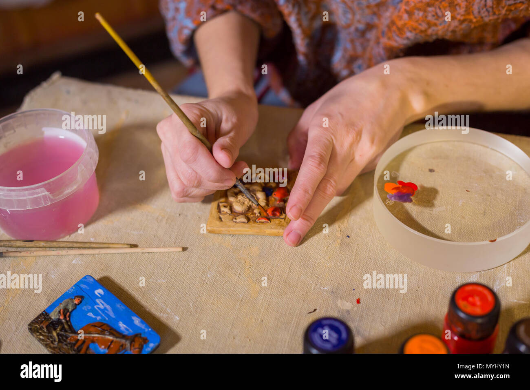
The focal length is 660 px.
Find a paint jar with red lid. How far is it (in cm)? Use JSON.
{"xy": [471, 320], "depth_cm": 39.9}
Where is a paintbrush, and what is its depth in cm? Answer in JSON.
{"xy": [171, 103], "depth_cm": 45.6}
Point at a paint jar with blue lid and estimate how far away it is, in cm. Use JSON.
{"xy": [328, 337], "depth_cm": 41.7}
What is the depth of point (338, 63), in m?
0.64
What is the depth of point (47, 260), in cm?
51.0
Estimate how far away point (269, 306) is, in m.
0.47
